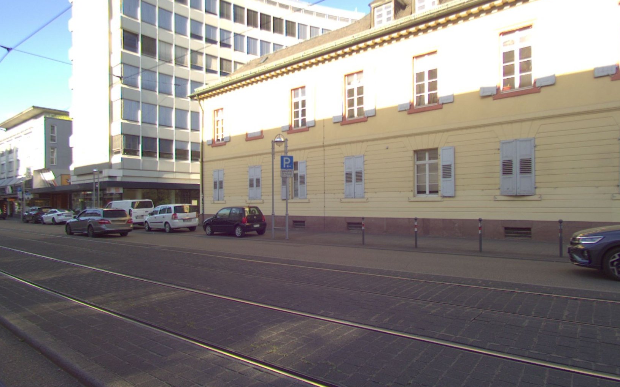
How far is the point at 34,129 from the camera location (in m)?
49.3

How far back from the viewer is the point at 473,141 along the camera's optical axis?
1527 centimetres

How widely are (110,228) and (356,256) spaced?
41.3 ft

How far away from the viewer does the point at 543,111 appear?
45.2 feet

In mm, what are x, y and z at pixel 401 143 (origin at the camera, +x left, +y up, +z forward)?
(-4051, 2169, 17133)

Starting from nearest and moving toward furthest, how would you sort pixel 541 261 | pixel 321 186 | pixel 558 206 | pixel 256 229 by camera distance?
pixel 541 261 → pixel 558 206 → pixel 256 229 → pixel 321 186

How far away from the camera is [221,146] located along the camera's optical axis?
81.6 ft

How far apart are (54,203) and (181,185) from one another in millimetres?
26189

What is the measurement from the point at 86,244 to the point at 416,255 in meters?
12.2

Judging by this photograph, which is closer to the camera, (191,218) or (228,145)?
(191,218)

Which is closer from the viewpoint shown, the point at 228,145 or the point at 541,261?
the point at 541,261

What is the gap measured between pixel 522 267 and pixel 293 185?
1380cm

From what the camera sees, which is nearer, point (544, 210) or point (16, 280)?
point (16, 280)

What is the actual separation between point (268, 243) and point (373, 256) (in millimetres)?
5857

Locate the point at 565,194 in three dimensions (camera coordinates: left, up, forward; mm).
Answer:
(-8761, -33, 13415)

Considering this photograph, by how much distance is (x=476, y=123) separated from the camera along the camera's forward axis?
15148 mm

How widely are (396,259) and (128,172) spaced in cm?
3134

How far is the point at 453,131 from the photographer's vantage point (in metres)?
15.7

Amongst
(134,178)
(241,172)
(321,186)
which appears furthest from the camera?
(134,178)

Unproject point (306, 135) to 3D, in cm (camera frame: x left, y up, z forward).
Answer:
(21, 306, 2050)

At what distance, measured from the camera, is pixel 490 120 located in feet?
48.6

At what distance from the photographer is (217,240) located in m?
17.6

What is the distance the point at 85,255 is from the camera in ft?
35.5
